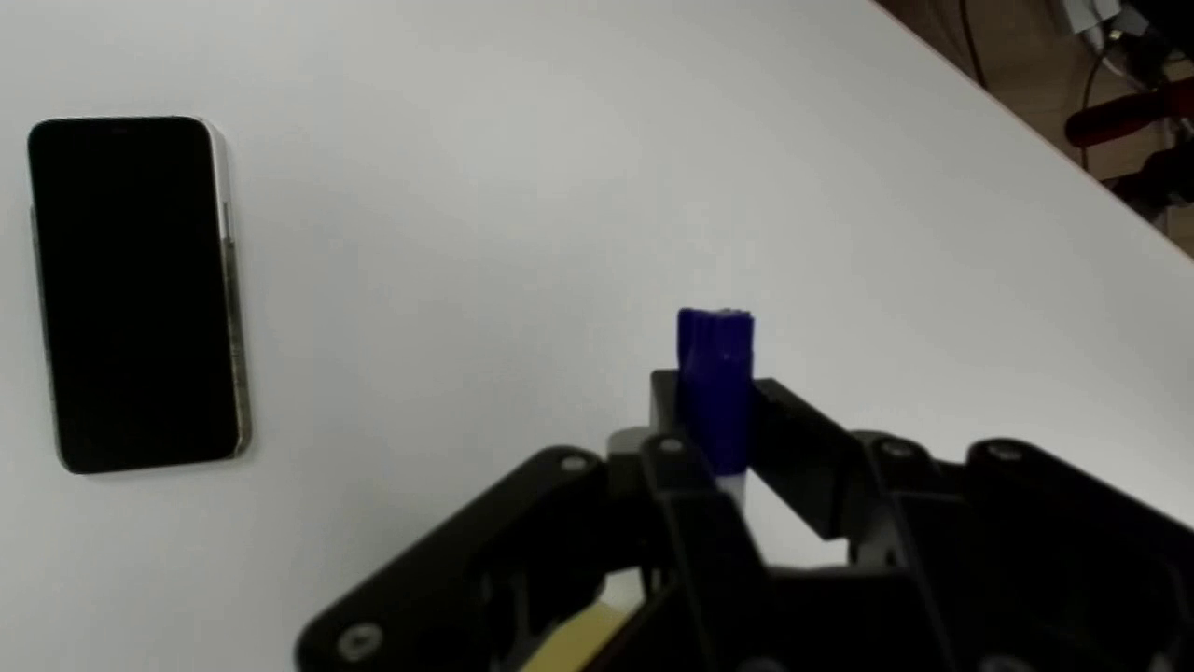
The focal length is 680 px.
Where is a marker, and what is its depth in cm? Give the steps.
Position in the image: (715, 392)
Endpoints: (677, 408), (752, 408)
Apparent span = 752 − 677 = 75 px
Real span ≈ 1.8 cm
Distance = focal length × real span / apparent span = 680 × 1.8 / 75 = 16.3 cm
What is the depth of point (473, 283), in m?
0.316
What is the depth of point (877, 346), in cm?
35.0
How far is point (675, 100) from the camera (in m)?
0.328
